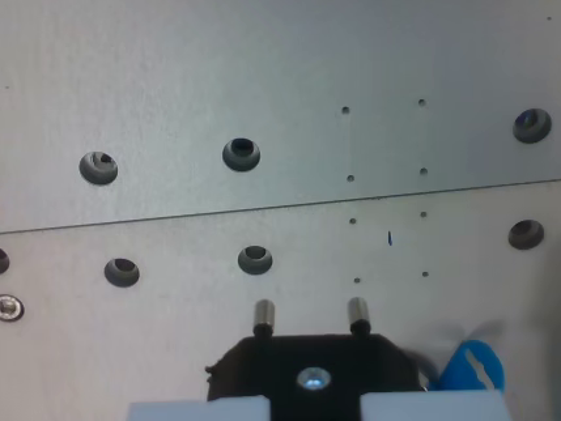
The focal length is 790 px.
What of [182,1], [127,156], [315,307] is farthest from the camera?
[315,307]

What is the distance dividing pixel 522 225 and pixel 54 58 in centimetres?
24.4

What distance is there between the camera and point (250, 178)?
1.291 ft

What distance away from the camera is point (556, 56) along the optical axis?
36.2 cm

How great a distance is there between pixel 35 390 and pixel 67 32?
0.700 ft

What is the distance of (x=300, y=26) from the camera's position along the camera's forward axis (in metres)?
0.357

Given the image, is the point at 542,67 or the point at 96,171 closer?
the point at 542,67

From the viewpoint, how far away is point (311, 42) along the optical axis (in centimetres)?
36.0

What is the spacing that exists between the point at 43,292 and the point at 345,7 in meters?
0.219

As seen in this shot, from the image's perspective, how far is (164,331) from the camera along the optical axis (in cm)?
43.9

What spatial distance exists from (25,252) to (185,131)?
111mm

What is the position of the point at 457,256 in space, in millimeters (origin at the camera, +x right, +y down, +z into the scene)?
(93, 24, 415)

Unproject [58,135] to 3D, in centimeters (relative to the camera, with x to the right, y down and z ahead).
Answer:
(-10.7, -3.6, 38.4)

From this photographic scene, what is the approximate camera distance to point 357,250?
0.413 m

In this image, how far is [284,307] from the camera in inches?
16.97

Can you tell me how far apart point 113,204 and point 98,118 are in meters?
0.047

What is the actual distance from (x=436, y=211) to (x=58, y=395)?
0.240m

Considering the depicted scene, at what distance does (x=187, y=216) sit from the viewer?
404mm

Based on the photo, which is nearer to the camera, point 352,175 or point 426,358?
point 352,175

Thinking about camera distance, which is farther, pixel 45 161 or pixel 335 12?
pixel 45 161

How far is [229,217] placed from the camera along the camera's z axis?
404mm

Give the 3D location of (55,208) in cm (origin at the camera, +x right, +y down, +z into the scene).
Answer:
(-11.3, -0.1, 40.3)

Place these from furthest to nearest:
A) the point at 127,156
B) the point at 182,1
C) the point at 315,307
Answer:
the point at 315,307, the point at 127,156, the point at 182,1
